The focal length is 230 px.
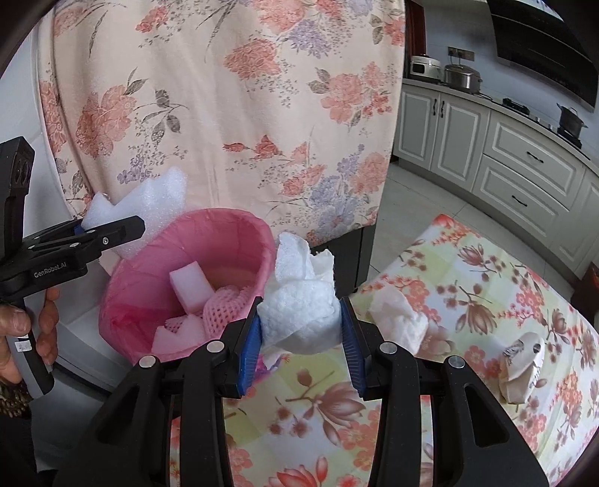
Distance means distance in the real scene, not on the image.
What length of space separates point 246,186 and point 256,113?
5.14 inches

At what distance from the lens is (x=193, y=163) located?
0.316 meters

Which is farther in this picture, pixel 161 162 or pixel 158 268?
pixel 158 268

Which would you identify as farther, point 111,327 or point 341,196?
point 341,196

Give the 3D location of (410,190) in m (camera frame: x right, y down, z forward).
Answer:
(0.803, -0.420, 1.531)

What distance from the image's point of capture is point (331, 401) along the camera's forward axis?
0.194 meters

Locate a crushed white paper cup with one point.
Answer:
(520,360)

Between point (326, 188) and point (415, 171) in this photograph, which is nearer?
point (326, 188)

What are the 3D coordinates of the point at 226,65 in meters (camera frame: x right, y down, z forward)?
(-0.108, -0.265, 0.245)

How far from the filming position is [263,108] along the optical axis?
307 millimetres

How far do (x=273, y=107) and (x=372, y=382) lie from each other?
0.366 m

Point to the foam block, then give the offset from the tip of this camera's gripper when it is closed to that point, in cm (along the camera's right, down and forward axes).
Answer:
[150, 202], offset (-12.3, -7.3, 2.6)

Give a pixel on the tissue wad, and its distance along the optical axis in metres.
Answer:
[300,300], 0.096 metres

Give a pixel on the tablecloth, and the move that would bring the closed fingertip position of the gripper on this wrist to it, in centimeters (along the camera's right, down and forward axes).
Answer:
(468, 300), offset (22.8, 3.5, 12.0)

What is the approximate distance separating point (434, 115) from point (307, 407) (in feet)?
5.790

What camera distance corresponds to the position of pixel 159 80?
209 millimetres

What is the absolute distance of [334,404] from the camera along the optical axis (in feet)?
0.631

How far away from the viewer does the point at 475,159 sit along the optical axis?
3.705 feet

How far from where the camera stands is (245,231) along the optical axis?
0.310 metres

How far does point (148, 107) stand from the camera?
0.223 metres

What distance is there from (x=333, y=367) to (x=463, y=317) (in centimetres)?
17.9
